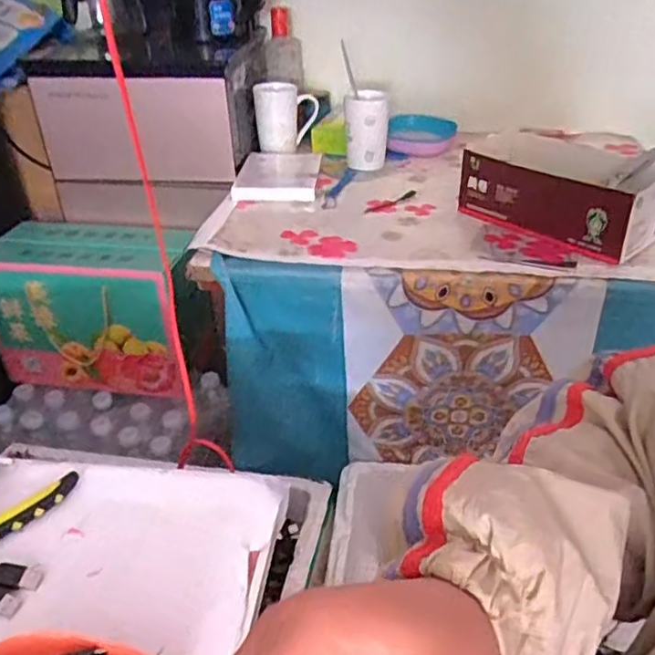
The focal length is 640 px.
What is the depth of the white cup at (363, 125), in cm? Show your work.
Endpoints: (366, 88), (366, 172)
Physical size ≈ 14.3 cm
Size in pixels = 172 − 88 = 84 px
Depth = focal length × physical size / size in pixels = 640 × 14.3 / 84 = 109.0 cm
